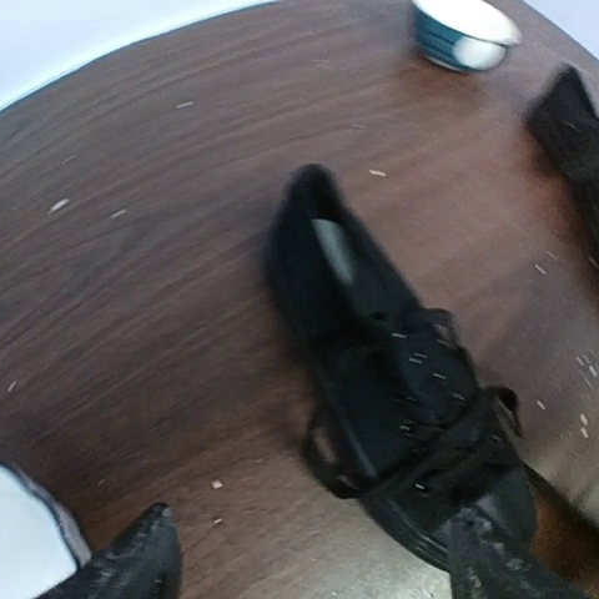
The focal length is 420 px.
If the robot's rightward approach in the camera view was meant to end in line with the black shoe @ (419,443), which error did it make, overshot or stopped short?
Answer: stopped short
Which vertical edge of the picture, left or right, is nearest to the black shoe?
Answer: right
